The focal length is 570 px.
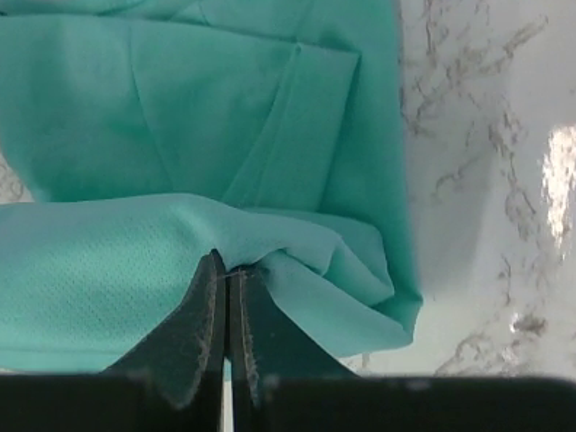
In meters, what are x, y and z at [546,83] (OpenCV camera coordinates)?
(0.103, -0.053, 0.235)

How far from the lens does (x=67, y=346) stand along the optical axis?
6.71 inches

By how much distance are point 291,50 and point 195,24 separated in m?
0.051

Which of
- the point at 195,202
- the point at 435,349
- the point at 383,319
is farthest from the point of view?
the point at 435,349

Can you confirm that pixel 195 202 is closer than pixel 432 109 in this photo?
Yes

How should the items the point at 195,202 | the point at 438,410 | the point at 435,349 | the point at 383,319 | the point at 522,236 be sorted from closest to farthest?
the point at 438,410
the point at 195,202
the point at 383,319
the point at 522,236
the point at 435,349

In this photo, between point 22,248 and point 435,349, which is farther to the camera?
point 435,349

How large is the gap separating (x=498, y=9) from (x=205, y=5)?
0.128 metres

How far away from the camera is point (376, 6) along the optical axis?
24.2 cm

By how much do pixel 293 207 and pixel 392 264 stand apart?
0.053 m

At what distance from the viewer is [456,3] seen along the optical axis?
0.236m

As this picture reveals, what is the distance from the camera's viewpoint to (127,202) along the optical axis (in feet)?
0.564

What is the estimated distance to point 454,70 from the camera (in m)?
0.244

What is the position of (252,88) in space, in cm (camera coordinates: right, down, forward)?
(-1.7, -6.1, 26.8)

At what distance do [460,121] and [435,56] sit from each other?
0.098ft

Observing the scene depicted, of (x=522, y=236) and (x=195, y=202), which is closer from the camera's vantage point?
(x=195, y=202)

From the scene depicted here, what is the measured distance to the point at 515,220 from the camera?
10.00 inches

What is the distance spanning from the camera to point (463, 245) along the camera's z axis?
0.867 feet

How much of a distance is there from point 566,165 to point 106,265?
187 millimetres

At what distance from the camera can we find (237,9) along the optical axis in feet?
0.849

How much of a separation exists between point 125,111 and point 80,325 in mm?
155

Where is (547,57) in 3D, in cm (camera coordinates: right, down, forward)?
(10.3, -6.3, 23.2)

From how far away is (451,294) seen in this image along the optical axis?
0.273 metres
